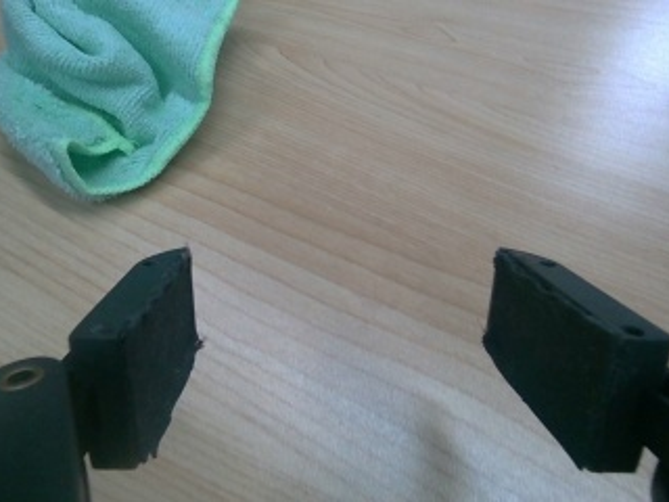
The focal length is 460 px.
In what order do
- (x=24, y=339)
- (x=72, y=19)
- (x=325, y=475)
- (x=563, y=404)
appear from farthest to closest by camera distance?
(x=72, y=19)
(x=24, y=339)
(x=325, y=475)
(x=563, y=404)

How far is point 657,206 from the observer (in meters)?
0.183

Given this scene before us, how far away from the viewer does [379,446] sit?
5.04 inches

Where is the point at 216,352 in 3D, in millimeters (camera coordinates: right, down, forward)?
(-38, 33, 145)

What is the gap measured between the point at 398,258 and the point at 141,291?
107 millimetres

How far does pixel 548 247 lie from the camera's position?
0.170 meters

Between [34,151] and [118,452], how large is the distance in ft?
0.490

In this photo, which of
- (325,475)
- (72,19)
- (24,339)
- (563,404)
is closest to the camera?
(563,404)

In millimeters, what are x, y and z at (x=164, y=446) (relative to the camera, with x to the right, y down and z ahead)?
(-49, 56, 127)

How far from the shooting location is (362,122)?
21.4cm

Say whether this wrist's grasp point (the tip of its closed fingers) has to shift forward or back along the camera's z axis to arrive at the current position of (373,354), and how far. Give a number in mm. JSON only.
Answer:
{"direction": "forward", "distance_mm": 32}

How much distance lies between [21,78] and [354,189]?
15.4cm

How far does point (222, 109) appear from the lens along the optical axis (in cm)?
22.1

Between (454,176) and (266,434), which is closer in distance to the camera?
(266,434)

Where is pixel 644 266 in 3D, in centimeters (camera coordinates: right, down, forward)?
(10.8, 0.5, 16.5)

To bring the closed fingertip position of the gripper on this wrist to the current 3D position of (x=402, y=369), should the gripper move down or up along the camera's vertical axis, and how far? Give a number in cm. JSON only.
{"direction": "down", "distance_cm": 2.8}

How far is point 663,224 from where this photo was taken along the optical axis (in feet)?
0.581

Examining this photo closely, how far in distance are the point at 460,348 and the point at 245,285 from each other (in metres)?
0.075

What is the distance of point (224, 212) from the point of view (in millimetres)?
180

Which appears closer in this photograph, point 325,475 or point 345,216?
point 325,475

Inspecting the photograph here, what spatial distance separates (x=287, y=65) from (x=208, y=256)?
0.424 feet

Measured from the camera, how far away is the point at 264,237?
17.3 centimetres

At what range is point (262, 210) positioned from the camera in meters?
0.181

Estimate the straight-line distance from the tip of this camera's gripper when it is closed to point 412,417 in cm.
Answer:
5.0

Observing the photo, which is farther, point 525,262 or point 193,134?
point 193,134

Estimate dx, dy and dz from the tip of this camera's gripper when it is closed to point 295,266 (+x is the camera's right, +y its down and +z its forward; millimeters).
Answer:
(-15, -3, 52)

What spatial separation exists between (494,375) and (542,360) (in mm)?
61
